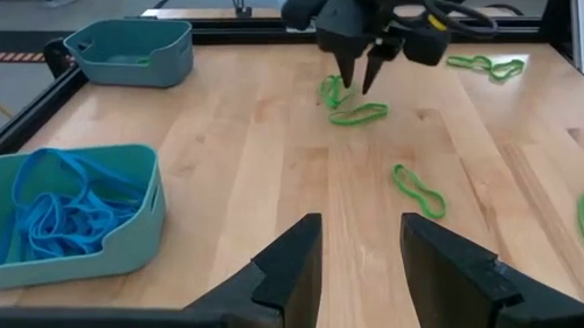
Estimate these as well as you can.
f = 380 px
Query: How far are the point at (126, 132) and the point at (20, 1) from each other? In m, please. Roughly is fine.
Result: Approx. 4.23 m.
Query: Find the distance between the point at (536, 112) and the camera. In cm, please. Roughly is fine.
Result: Approx. 44 cm.
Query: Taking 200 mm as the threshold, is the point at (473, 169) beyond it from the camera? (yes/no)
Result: Yes.
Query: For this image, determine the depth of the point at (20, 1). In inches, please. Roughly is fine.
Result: Approx. 146 in.
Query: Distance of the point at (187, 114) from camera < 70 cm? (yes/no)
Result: Yes.
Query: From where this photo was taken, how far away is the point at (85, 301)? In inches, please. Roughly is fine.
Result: Approx. 12 in.
